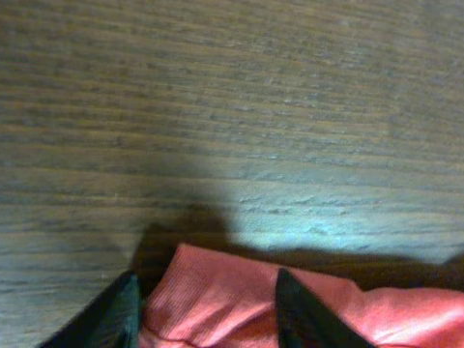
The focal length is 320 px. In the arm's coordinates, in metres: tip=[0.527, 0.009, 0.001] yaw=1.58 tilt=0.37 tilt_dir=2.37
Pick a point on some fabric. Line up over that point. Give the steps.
Fabric: pixel (211, 301)
Going straight down, the gripper lands at: (204, 283)
Error right in the picture ~ 0.002 m
Error up in the picture ~ -0.006 m
Picture right, in the arm's axes = (cos(yaw), sin(yaw)) = (cos(1.58), sin(1.58)) = (-0.009, 1.000)
Picture up, in the arm's axes = (-sin(yaw), cos(yaw)) = (-1.000, -0.009)
Move = error right * picture right + error up * picture up = 0.002 * (-0.009, 1.000) + (-0.006) * (-1.000, -0.009) = (0.006, 0.002) m
Target = tip + move = (0.527, 0.009) + (0.006, 0.002) = (0.533, 0.011) m
Distance to move = sqrt(0.006**2 + 0.002**2) = 0.006 m
Already lined up (within 0.02 m)? 0.006 < 0.02, so yes
